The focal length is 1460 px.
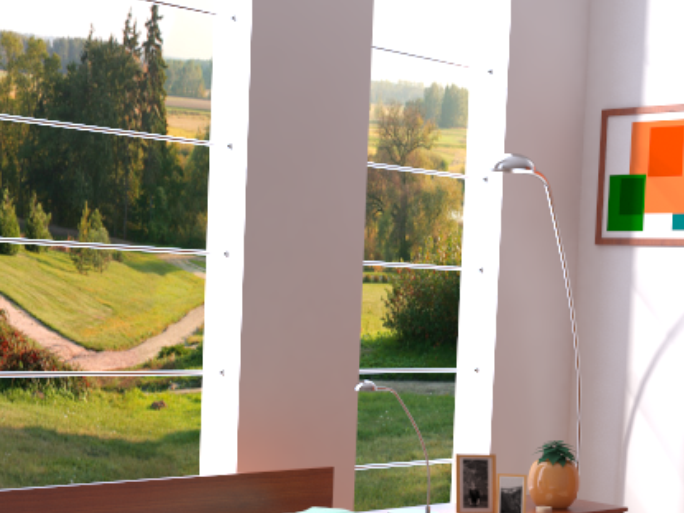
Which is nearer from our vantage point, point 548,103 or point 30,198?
point 548,103

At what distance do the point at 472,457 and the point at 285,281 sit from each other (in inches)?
32.5

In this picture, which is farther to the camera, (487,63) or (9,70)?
(9,70)

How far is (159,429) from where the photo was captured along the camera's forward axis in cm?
676

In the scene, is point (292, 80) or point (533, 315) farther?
point (533, 315)

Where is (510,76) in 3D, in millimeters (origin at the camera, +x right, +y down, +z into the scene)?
(620, -656, 5438)

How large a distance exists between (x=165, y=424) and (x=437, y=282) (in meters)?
1.56

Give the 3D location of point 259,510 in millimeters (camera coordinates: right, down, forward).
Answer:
(-247, 757, 4333)

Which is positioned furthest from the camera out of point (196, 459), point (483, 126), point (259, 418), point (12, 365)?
point (196, 459)

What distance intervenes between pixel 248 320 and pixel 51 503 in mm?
999

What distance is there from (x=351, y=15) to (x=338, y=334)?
1.04 metres

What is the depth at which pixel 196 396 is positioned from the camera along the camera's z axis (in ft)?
22.5

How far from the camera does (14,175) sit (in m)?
6.40

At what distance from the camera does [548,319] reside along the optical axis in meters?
5.61

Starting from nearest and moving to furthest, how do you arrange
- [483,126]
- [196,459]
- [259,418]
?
1. [259,418]
2. [483,126]
3. [196,459]

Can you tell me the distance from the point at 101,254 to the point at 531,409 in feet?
7.12

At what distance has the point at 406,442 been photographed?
7.29 meters

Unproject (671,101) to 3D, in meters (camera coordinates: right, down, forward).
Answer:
(1.22, -0.57, 5.44)

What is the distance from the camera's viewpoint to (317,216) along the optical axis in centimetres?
481

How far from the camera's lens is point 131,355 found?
22.0 ft

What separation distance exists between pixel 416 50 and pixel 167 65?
128cm

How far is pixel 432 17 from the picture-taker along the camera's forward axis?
7351 millimetres

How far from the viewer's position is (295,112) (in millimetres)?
4749
